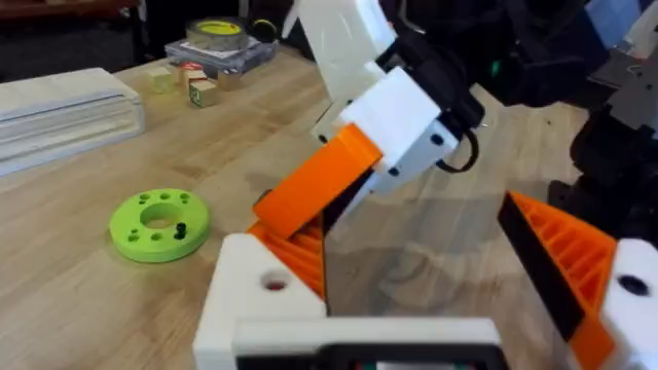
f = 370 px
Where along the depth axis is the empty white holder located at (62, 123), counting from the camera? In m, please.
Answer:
Depth: 0.447 m.
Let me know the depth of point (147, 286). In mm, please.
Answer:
Roughly 321 mm.
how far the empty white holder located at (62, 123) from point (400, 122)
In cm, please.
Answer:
I get 44.9 cm.
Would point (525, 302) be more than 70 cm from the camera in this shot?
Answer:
no
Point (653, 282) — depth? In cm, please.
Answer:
Looks like 11.2 cm.
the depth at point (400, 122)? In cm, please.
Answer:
Looks like 16.8 cm.
